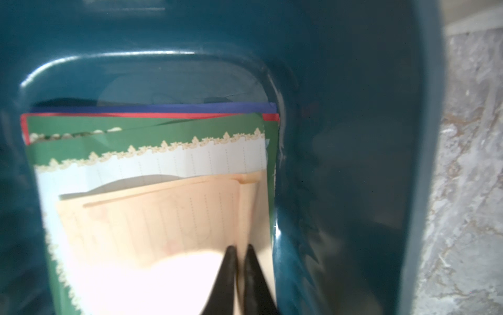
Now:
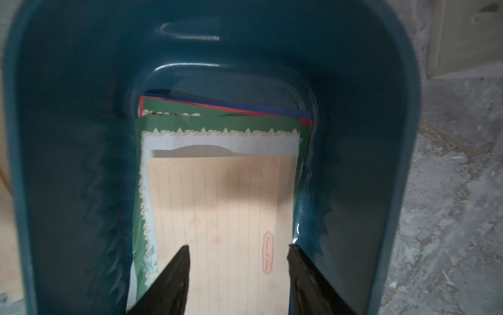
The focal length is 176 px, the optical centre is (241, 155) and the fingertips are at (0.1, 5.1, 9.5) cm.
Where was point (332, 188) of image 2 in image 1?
[313, 199]
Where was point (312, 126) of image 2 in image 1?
[279, 121]
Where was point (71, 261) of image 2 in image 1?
out of view
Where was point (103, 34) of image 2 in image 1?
out of view
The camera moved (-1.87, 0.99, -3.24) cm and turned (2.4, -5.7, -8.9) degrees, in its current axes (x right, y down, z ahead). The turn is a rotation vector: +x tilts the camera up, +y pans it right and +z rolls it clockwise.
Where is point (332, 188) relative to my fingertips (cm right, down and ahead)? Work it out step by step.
Same point in image 1: (313, 199)
Lens distortion: small
Corrected for the turn = (313, 199) rotated by (-2.4, 5.7, 8.9) degrees = (327, 222)
Parallax in y = 222 − 188 = 34 px
Pixels from centre = 222 − 155 = 67 px
Depth = (focal length × move down − pixels from centre × move ahead) / parallax = (176 × 0.99 − 67 × (-3.24)) / 34 = (174.24 − (-217.08)) / 34 = 391.32 / 34 = 11.5 cm
Right of the camera ≈ 6.0 cm
Down from the camera ≈ 2.0 cm
From the fingertips = (right, down, depth) − fingertips = (6.0, 2.0, 11.5) − (0.1, 5.1, 9.5) = (5.9, -3.1, 2.0) cm
Between the fingers? no
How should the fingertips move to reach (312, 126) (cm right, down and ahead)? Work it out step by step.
Same point in image 1: (279, 121)
Lens distortion: small
Corrected for the turn = (279, 121) rotated by (-2.4, 5.7, 8.9) degrees = (302, 135)
Parallax in x = 302 − 312 = -10 px
Pixels from centre = 302 − 241 = 61 px
Depth = (focal length × move right − pixels from centre × move ahead) / parallax = (176 × (-1.87) − 61 × (-3.24)) / (-10) = (-329.12 − (-197.64)) / (-10) = -131.48 / (-10) = 13.1 cm
Right of the camera ≈ 5.3 cm
Down from the camera ≈ -2.0 cm
From the fingertips = (right, down, depth) − fingertips = (5.3, -2.0, 13.1) − (0.1, 5.1, 9.5) = (5.2, -7.1, 3.6) cm
Between the fingers? no
